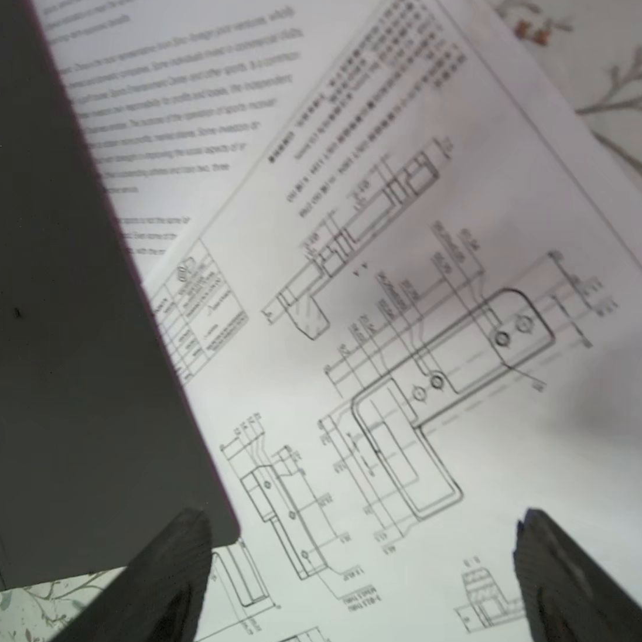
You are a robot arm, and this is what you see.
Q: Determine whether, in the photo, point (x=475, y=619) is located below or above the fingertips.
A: below
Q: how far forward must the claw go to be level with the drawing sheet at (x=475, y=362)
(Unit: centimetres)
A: 4.1 cm
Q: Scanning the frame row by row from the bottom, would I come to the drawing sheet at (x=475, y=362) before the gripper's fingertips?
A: no
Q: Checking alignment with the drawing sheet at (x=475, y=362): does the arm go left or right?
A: right
